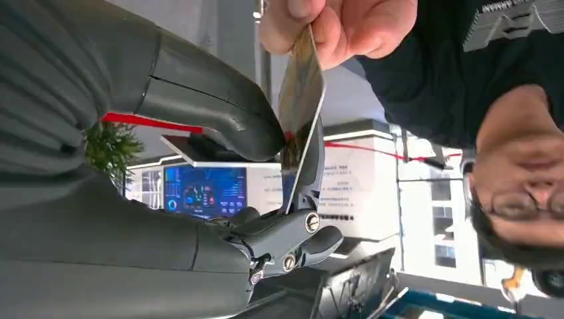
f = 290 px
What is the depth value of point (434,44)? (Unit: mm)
approximately 548mm
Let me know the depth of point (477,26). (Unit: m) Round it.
approximately 0.53m
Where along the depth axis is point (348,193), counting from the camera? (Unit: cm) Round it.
approximately 445cm
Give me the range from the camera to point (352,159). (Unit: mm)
approximately 4496mm
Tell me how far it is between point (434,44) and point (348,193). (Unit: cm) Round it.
approximately 403cm
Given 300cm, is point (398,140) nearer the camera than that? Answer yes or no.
no
